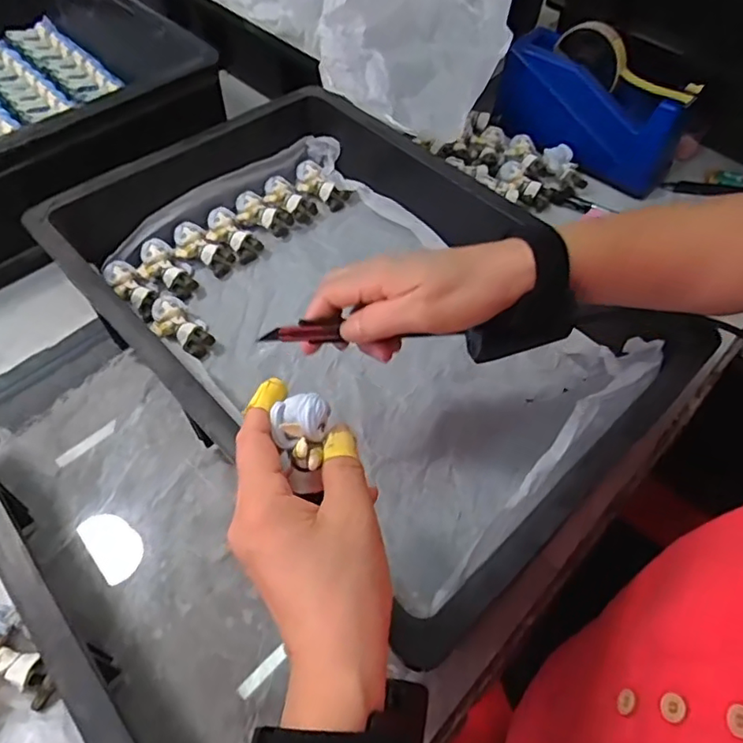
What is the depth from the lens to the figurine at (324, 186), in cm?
61.6
